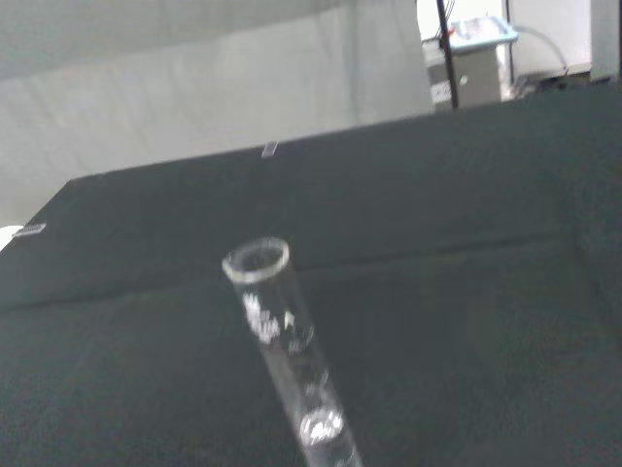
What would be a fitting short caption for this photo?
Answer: Clear glass tube above a black-covered table
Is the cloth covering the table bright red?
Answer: No, it's black
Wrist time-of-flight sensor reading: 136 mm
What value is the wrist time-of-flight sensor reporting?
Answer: 136 mm
Estimate the distance from the camera to the cylinder @ column 282, row 336. [cm]
Answer: 25.7
Which one is farther, camera-wise: the spot at pixel column 62, row 291 or the spot at pixel column 107, row 413?
Answer: spot at pixel column 62, row 291
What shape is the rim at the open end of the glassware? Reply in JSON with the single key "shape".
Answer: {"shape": "circle"}
